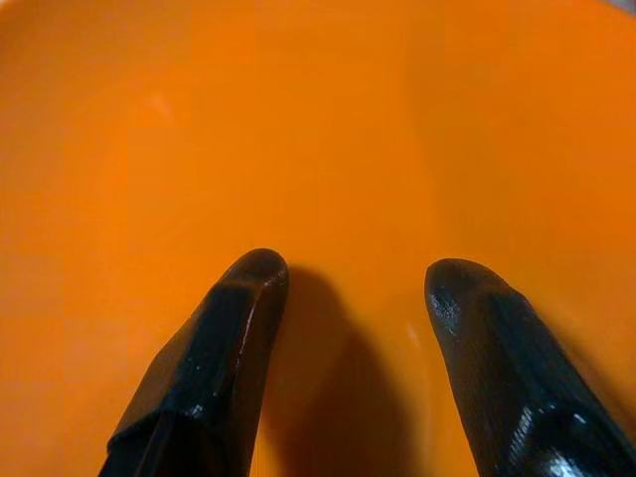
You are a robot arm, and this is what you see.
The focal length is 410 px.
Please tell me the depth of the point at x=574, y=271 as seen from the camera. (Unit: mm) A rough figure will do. 108 millimetres
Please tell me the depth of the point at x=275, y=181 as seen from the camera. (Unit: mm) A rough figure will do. 121 millimetres
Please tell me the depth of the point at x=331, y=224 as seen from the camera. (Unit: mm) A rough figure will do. 115 millimetres
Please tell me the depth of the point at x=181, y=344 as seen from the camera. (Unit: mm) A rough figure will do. 66 millimetres
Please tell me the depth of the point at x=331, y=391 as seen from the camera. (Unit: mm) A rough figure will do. 95 millimetres
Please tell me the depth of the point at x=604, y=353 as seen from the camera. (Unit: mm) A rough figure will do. 97 millimetres
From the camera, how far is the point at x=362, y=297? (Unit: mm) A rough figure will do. 106 millimetres
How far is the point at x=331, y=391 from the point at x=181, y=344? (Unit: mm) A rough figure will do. 43 millimetres
